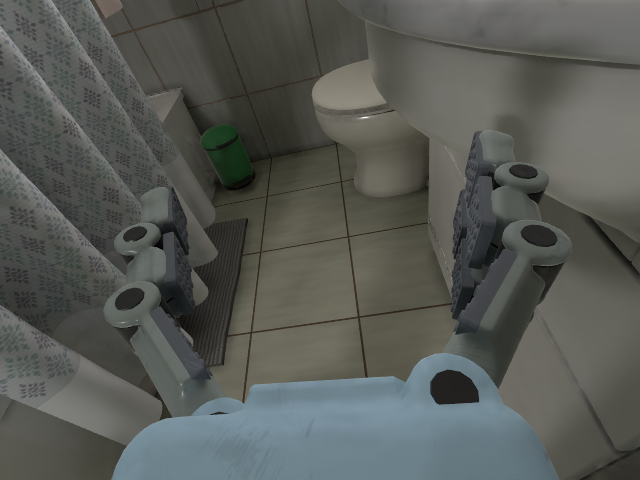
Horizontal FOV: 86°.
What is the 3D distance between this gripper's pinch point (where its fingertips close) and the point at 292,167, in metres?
1.51

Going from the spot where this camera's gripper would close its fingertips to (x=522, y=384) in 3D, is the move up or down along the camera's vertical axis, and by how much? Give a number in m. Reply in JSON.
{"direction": "down", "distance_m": 0.238}

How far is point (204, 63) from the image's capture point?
1396mm

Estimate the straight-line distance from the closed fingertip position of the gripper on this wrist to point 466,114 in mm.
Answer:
174

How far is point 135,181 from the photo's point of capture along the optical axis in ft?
2.92

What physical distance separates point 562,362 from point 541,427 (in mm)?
153

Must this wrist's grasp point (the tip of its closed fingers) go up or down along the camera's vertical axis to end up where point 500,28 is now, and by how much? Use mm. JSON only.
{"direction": "up", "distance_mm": 87}

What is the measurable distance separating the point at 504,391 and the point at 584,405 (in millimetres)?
268

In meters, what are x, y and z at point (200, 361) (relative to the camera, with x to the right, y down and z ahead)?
(-0.029, 0.029, 0.081)

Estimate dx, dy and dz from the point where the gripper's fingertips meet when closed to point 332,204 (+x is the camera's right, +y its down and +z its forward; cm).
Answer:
(5.1, -12.3, 122.8)

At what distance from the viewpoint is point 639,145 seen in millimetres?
192

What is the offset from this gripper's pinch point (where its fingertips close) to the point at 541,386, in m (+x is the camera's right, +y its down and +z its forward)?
(0.292, 0.213, 0.304)

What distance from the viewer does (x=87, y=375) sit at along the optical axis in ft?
2.06

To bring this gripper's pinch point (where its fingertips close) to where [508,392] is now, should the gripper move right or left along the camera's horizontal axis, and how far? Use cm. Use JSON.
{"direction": "right", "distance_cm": 32.2}

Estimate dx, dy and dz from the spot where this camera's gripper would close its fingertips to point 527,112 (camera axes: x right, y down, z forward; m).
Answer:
(0.135, -0.063, 0.077)

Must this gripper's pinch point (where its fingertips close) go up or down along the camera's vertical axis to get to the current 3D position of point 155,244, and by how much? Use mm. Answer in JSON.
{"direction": "down", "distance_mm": 22}

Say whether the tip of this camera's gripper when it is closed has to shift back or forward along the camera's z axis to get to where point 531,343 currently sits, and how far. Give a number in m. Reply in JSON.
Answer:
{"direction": "forward", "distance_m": 0.312}

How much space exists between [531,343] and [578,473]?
14.7cm

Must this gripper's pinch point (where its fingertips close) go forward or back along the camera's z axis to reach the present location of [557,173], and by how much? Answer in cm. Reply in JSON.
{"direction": "forward", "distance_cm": 8.9}

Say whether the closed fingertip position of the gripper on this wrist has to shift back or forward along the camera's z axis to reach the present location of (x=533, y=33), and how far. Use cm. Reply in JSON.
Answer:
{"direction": "forward", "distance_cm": 1.9}
